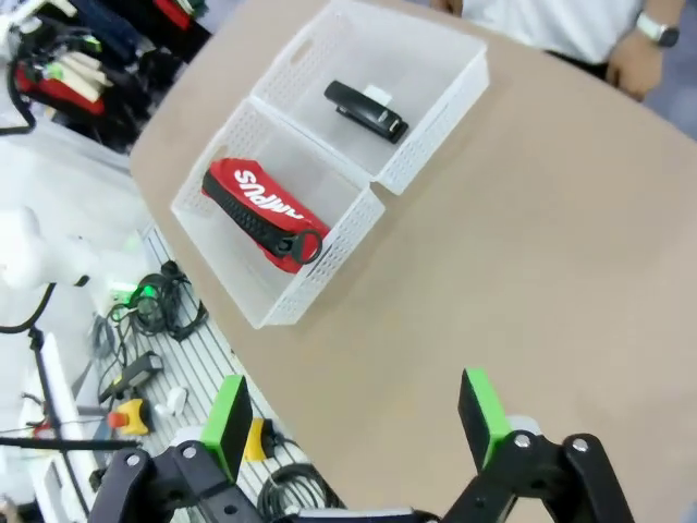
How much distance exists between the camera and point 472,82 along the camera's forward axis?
0.411 meters

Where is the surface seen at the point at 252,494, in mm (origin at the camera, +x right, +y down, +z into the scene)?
(-181, 419, 641)

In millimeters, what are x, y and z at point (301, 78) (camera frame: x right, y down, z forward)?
(-77, -302, 577)

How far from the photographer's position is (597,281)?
34.7 cm

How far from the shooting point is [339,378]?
465mm

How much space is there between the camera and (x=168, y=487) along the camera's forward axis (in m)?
0.088

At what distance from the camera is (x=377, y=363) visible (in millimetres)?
445

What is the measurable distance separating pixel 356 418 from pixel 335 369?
0.213ft

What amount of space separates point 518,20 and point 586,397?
1.701ft

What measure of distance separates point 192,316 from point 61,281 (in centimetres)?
33.6

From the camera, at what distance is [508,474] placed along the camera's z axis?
0.081 m

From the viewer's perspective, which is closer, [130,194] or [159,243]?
[159,243]

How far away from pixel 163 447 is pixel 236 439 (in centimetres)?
84.4

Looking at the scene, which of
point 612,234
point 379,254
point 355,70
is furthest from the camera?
point 355,70

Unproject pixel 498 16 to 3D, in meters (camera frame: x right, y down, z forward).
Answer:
(0.230, -0.389, 0.492)

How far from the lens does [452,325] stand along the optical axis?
41.3 cm

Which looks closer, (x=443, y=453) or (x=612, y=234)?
(x=612, y=234)

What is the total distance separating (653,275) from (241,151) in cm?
59.3

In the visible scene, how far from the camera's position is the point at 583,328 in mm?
345

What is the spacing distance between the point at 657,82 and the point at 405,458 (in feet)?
2.099

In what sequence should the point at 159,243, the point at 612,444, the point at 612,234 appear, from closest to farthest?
the point at 612,444, the point at 612,234, the point at 159,243

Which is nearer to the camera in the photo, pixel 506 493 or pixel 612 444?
pixel 506 493

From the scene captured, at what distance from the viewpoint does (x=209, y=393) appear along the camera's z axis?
74.0 centimetres
